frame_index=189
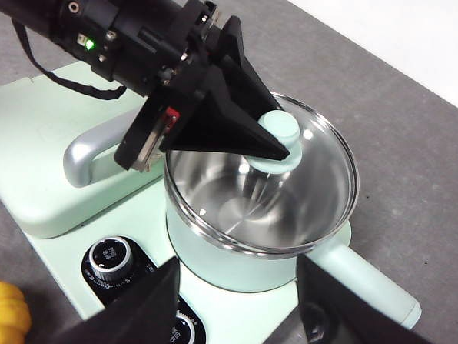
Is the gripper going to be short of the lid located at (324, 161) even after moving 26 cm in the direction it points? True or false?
false
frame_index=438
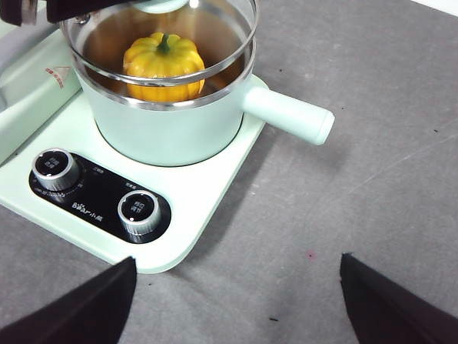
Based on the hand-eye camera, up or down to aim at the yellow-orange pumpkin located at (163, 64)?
up
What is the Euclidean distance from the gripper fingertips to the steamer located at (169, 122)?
18.1 cm
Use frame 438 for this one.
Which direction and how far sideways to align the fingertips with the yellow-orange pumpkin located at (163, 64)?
left 7.1 cm
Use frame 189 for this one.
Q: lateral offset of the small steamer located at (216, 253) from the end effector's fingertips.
left 1.6 cm
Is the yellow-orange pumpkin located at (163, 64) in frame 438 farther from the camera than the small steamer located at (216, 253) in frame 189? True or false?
true
